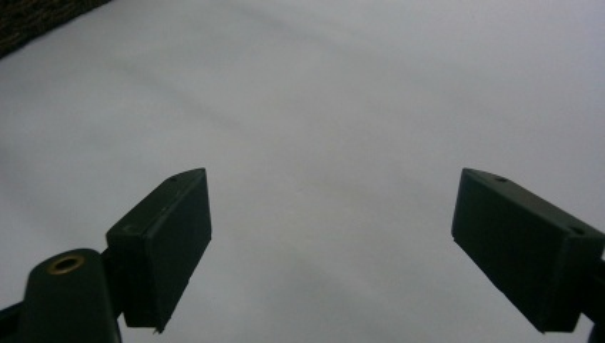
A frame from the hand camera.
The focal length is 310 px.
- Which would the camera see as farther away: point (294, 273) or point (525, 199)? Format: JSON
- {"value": "point (294, 273)"}
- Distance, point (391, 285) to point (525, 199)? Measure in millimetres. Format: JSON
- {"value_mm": 107}
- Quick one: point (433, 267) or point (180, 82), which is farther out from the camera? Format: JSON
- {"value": "point (180, 82)"}
